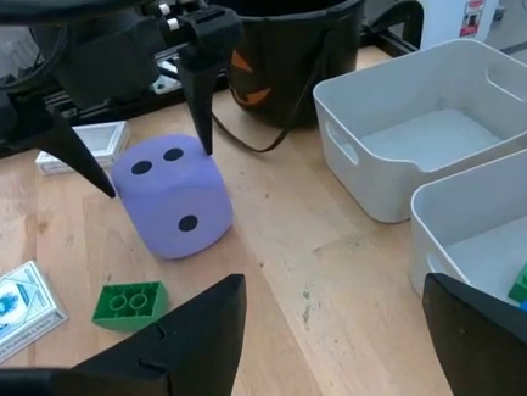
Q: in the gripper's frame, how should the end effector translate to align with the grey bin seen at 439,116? Right: 0.156m / up: 0.010m
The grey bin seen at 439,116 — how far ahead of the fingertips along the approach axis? ~0.374m
